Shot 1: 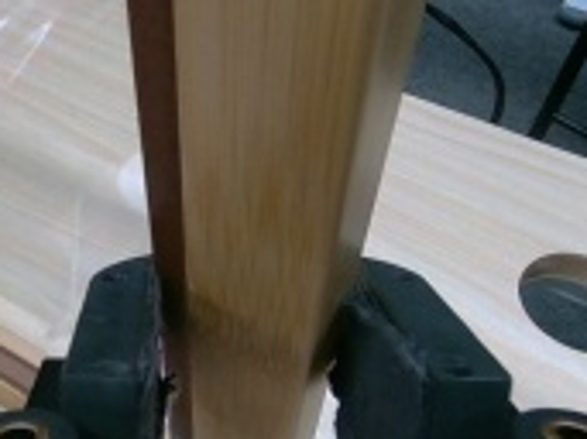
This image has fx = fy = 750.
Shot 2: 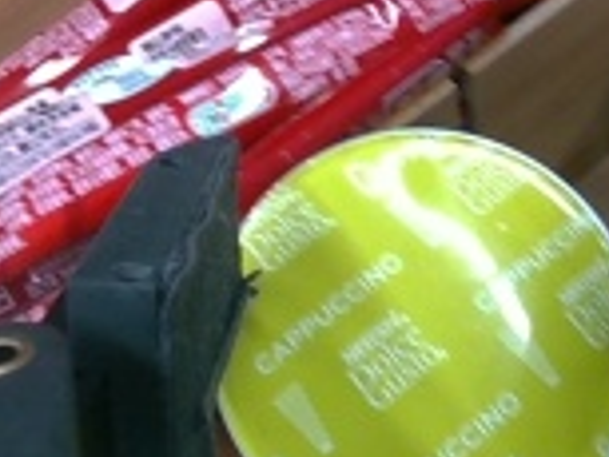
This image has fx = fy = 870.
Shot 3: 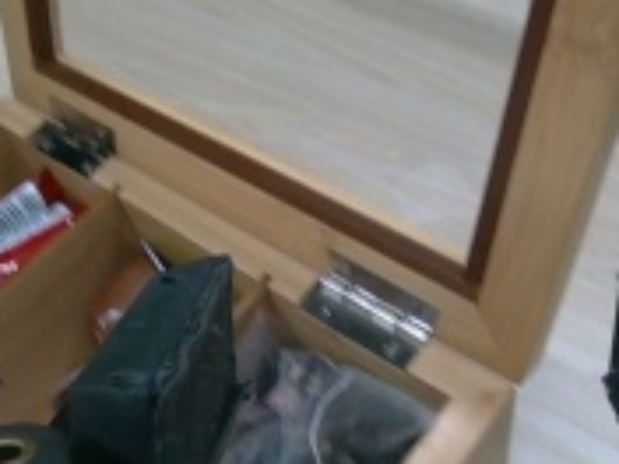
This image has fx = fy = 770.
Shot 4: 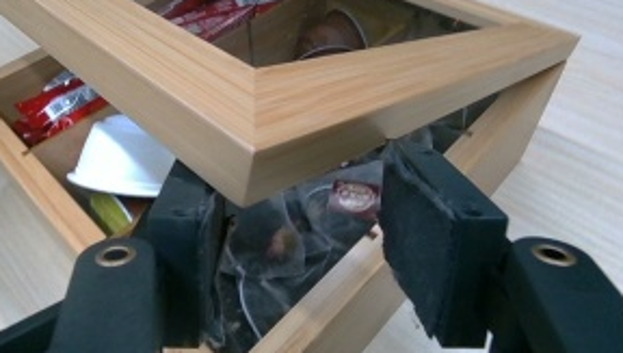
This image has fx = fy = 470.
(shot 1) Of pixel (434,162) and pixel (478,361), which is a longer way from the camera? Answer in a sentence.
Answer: Pixel (434,162) is further.
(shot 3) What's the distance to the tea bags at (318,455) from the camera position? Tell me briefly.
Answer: Somewhere near 20.2 centimeters.
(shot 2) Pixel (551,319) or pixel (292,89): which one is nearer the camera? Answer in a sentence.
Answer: The closer one is pixel (551,319).
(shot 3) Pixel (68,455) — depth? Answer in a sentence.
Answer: It's 6.9 centimeters away.
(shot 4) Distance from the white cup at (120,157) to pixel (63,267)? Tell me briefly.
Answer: Looks like 9.0 centimeters.
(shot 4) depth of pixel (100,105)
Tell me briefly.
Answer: Maybe 22.1 centimeters.
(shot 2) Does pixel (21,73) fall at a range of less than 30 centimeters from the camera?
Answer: yes
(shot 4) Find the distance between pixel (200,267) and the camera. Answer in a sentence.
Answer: Its depth is about 7.2 centimeters.
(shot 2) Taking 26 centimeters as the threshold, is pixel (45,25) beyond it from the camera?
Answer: no
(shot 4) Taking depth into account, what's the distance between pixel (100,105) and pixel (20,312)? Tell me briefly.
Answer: ~11.4 centimeters
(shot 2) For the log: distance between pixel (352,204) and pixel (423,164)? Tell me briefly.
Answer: Estimated: 0.9 centimeters.
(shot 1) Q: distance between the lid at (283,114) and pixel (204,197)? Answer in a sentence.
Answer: It comes to 1.5 centimeters.
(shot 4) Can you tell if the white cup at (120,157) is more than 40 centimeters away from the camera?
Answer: no
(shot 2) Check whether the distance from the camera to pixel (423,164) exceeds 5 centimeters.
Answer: yes
